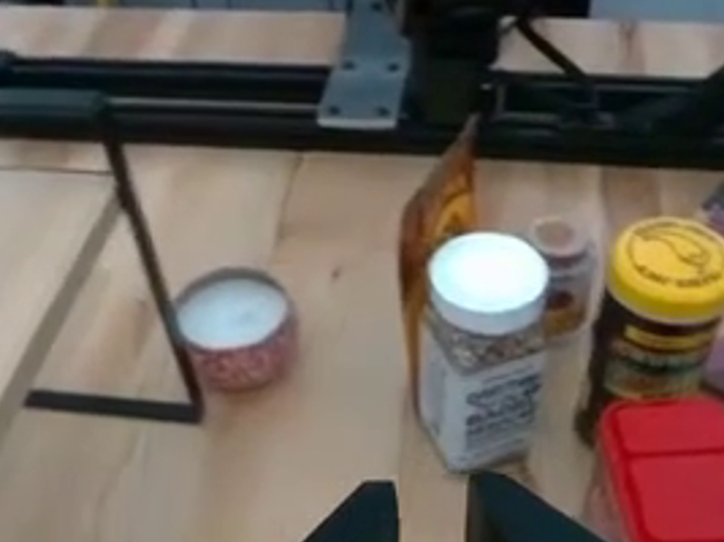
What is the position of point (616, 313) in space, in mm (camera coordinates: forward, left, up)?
(345, -100, -17)

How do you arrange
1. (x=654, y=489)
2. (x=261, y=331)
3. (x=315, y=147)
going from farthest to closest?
(x=315, y=147), (x=261, y=331), (x=654, y=489)

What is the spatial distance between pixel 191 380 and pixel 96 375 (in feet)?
0.247

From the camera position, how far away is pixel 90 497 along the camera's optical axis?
0.397m

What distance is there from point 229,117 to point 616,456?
1.232ft

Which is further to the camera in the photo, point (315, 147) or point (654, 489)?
point (315, 147)

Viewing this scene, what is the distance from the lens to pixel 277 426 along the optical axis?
1.385ft

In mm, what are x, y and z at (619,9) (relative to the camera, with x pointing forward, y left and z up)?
(2270, -645, 649)

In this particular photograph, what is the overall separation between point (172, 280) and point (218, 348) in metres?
0.101

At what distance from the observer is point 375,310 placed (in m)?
0.476

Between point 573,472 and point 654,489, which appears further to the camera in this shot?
point 573,472

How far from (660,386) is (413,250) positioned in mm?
114

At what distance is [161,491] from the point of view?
397 mm

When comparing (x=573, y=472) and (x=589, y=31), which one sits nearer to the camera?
(x=573, y=472)

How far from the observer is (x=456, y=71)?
0.536m

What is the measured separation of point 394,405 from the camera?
1.402 ft

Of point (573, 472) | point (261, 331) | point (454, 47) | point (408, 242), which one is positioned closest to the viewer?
point (408, 242)

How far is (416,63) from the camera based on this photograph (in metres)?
0.540

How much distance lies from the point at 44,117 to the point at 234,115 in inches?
5.17

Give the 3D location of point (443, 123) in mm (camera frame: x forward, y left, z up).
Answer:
(558, -51, 90)

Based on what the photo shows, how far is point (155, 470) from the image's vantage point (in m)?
0.407

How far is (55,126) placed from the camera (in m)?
0.608

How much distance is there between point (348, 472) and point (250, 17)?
442 millimetres
